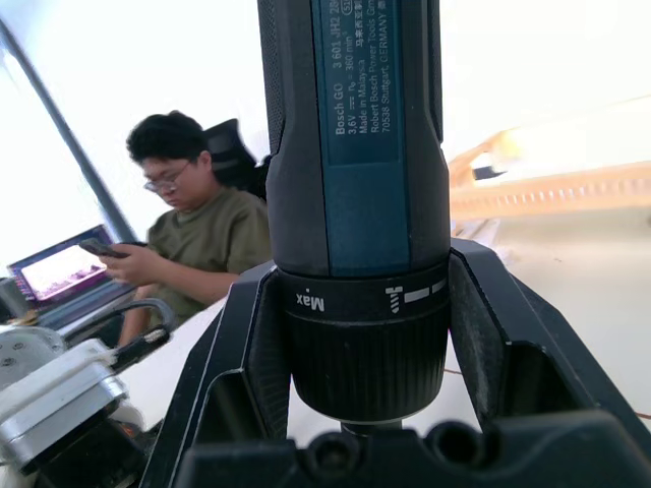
Prompt: What is the depth value of the person at column 194, row 229 in millimetres? A rough figure will do.
Response: Approximately 992 mm.

Prompt: Tell me the distance from the viewpoint to pixel column 334, row 158. Use millimetres. A rough figure will do.
Response: Roughly 69 mm from the viewpoint.

Prompt: The person at column 194, row 229 from pixel column 137, row 155, distance in millimetres? A rough figure will do.
Response: roughly 221 mm

Prompt: Could you estimate how far pixel column 321, row 144 is from the camera in millimetres? A rough figure will do.
Response: Roughly 69 mm from the viewpoint.

Prompt: Where along the depth axis is pixel column 387, row 90, counting from the camera in millimetres? A rough figure will do.
Response: Close to 66 mm.

Prompt: How far from the camera would you say pixel column 319, row 278 is in millimetres? A rough figure will do.
Response: Approximately 75 mm.

Prompt: Looking at this photo, what's the depth of pixel column 137, row 155 in millimetres? A rough figure will do.
Response: About 951 mm.

Prompt: Could you check if pixel column 389, row 163 is closer to the camera than 50 mm?
Response: no

